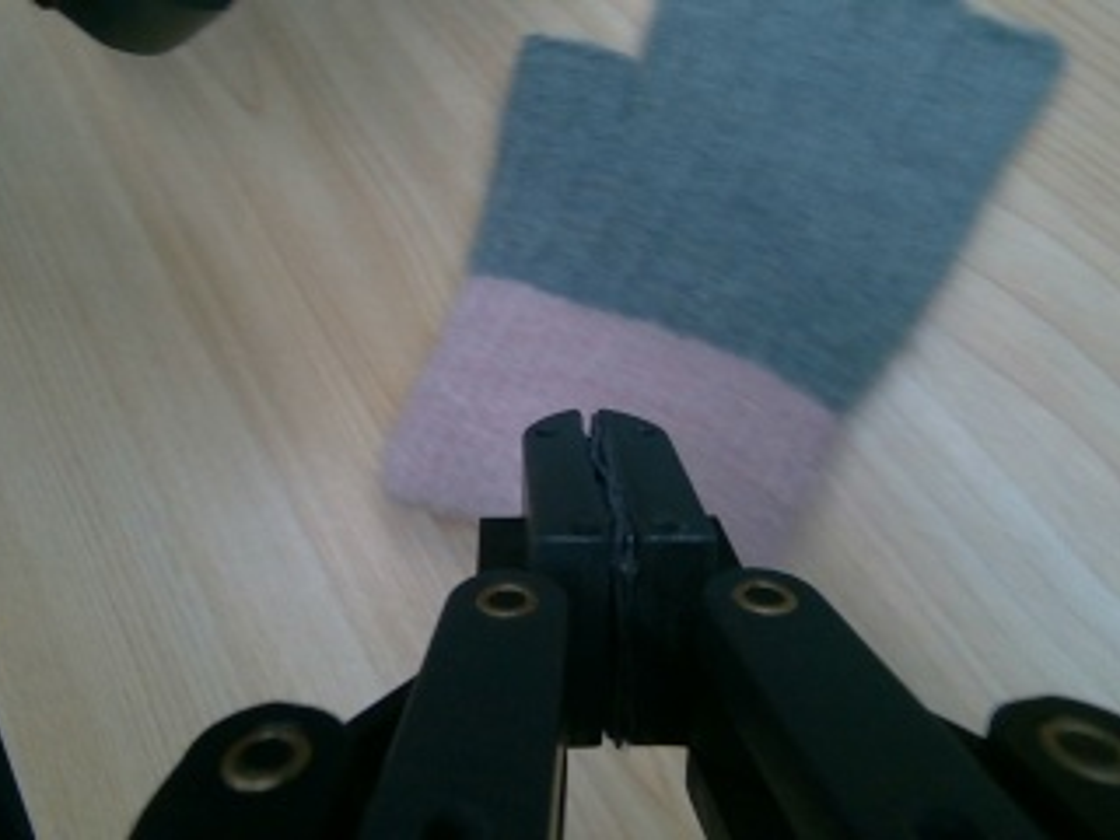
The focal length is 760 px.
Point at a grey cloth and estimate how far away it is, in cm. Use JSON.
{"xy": [743, 180], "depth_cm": 16.7}
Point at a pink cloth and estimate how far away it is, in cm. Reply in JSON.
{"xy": [537, 358], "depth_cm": 16.3}
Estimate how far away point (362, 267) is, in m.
0.187
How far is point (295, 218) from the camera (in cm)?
19.4
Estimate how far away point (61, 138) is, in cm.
21.5
